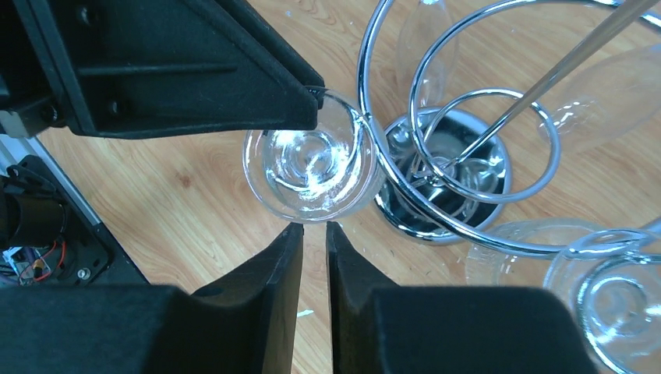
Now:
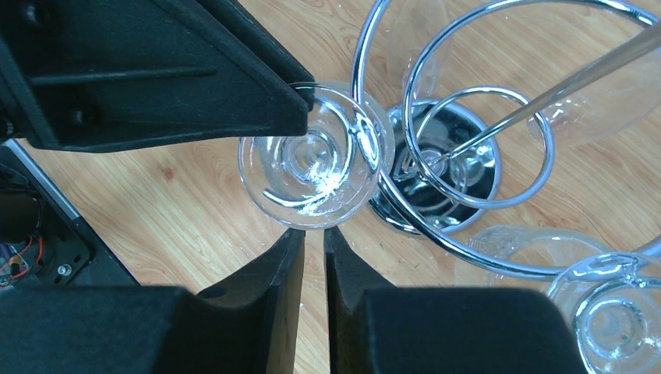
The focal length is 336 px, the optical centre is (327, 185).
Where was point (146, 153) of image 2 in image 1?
[166, 161]
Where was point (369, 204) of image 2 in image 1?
[379, 211]
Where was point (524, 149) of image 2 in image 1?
[534, 157]
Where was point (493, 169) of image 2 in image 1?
[504, 177]
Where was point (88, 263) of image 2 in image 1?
[106, 268]
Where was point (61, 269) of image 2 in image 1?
[80, 272]
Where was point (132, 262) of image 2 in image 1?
[147, 268]
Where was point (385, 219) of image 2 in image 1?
[397, 226]
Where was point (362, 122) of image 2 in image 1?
moved
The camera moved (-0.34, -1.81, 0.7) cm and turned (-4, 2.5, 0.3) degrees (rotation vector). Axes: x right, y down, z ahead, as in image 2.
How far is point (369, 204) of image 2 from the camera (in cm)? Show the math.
Same point in image 1: (379, 211)
Lens distortion: small
Corrected for the turn = (379, 211) rotated by (4, -2.5, -0.3) degrees = (364, 187)
Shift in y = 187 − 204 = -17 px
Pixels from centre = 187 − 185 = 2 px
Depth = (focal length × move down − pixels from centre × move ahead) ÷ shift = (336 × (-1.81) − 2 × 0.7) ÷ (-17) = (-608.16 − 1.4) ÷ (-17) = -609.56 ÷ (-17) = 35.9 cm
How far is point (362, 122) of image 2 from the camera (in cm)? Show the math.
Same point in image 1: it moved, so can't triangulate
Depth ≈ 12.7 cm
